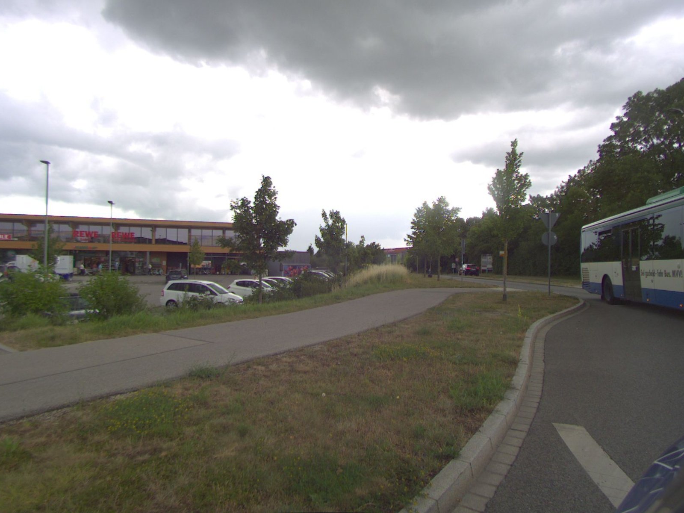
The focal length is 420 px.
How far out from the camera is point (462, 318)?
374 inches

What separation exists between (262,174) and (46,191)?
16870mm

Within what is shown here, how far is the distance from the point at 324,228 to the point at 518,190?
21959 mm

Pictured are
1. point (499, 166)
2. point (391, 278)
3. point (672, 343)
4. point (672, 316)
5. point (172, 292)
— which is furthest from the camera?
point (391, 278)

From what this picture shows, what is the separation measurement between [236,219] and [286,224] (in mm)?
2163

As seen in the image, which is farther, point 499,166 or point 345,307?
point 499,166

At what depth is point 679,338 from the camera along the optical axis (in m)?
7.91

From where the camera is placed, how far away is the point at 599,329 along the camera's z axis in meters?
9.04

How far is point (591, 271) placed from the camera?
17346 millimetres

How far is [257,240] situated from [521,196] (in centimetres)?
1057

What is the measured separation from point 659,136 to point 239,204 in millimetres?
35315

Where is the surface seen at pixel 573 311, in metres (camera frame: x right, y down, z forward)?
(6.45, 1.47, 12.10)

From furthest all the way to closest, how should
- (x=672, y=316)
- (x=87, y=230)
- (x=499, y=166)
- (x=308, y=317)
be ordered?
(x=87, y=230), (x=499, y=166), (x=672, y=316), (x=308, y=317)

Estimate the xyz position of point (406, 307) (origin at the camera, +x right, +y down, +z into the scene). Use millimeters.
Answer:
(1849, 1397, 12299)

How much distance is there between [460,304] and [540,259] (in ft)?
144

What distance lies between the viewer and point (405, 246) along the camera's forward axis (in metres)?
38.2

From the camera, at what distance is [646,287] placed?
12.4 metres

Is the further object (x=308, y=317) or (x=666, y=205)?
(x=666, y=205)

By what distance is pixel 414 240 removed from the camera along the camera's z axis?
37.3 metres

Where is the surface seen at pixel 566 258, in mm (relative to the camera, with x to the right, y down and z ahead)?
(24207, 180, 46805)

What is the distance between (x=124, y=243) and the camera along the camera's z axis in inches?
2244

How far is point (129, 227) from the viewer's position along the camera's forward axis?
65230 millimetres

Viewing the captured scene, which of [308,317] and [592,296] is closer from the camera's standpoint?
[308,317]
